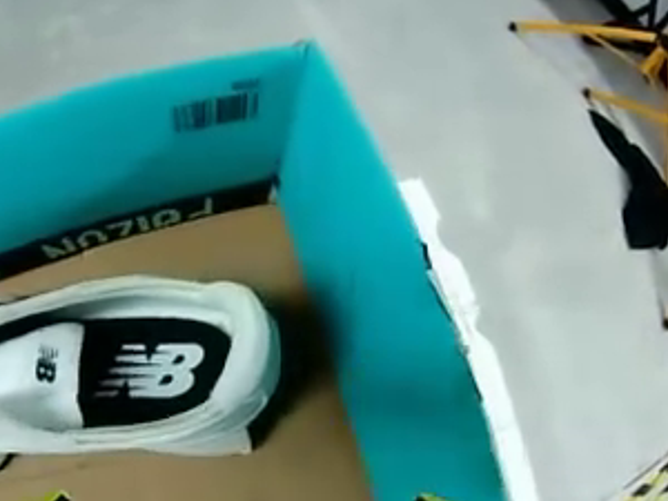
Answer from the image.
<question>Estimate the distance from the camera to the shoe seen at (74,379). (in inches) Tell me briefly.</question>
<answer>7.1 inches.</answer>
<question>Is point (577,372) at less than 20 inches from the camera?</question>
<answer>no</answer>
<question>Quick one: depth of the teal shoebox seen at (375,303)? (in inches) Tell me briefly.</question>
<answer>Its depth is about 8.3 inches.</answer>
<question>I want to know how far point (301,159) is from the camera. (in inches) Tell me briefly.</question>
<answer>Point (301,159) sits about 9.8 inches away.</answer>
<question>Does point (450,457) lie beyond 10 inches of the camera?</question>
<answer>no</answer>
<question>Estimate the camera's range to point (297,404). (in inches) Tell me briefly.</question>
<answer>Estimated at 10.8 inches.</answer>
<question>I'm checking: point (110,32) further than 100 inches from the camera?</question>
<answer>no</answer>
<question>What's the z-distance of point (228,110) from the camera? (in inches) Tell me briefly.</question>
<answer>8.5 inches.</answer>
